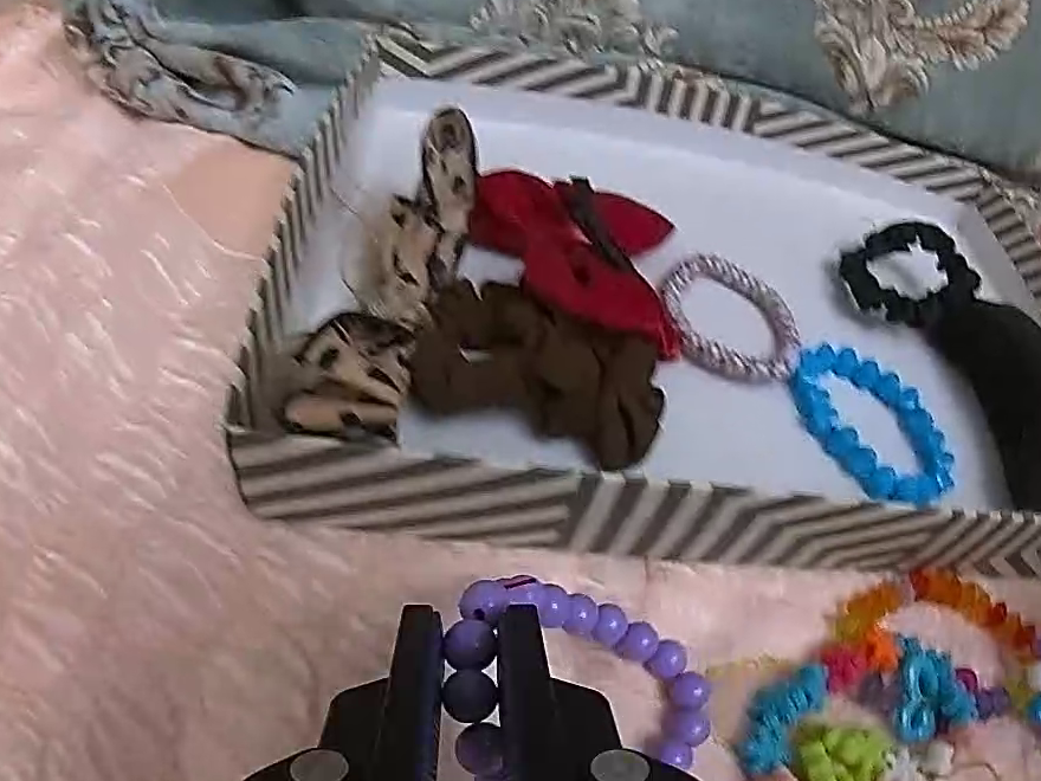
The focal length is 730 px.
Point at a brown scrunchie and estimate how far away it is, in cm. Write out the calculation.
Position in the image: (580, 380)
Endpoints: (420, 331), (661, 412)
Apparent size = sqrt((661 - 420)^2 + (412 - 331)^2) = 254 px
Physical size ≈ 7.0 cm
Distance = focal length * physical size / apparent size = 730 * 7.0 / 254 = 20.1 cm
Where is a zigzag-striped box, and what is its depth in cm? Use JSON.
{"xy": [317, 482], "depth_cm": 16.0}
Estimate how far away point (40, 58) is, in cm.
32.3
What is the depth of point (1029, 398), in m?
0.21
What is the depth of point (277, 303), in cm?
18.8
